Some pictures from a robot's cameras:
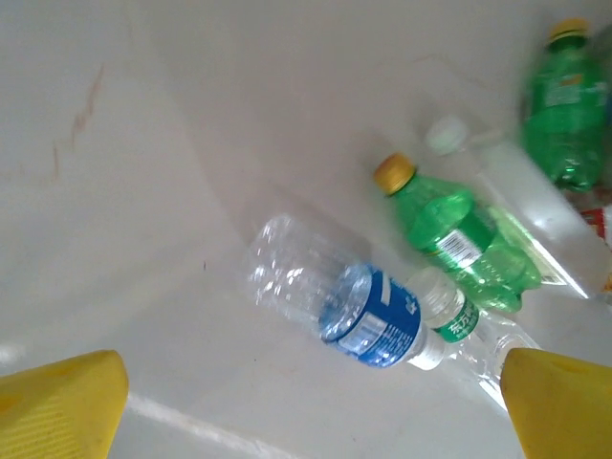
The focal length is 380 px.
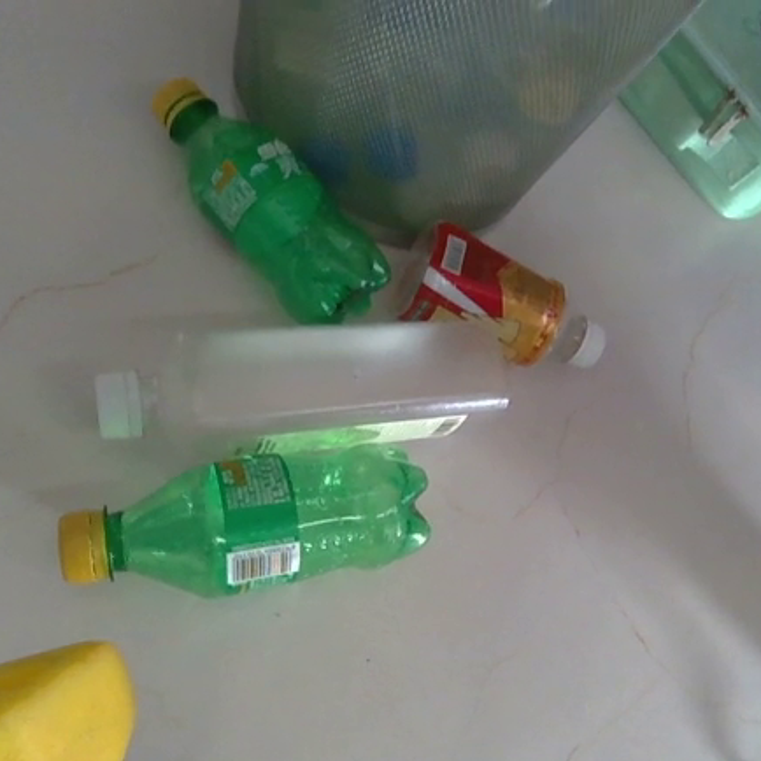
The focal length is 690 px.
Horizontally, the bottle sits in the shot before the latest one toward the right.
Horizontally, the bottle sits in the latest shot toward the left.
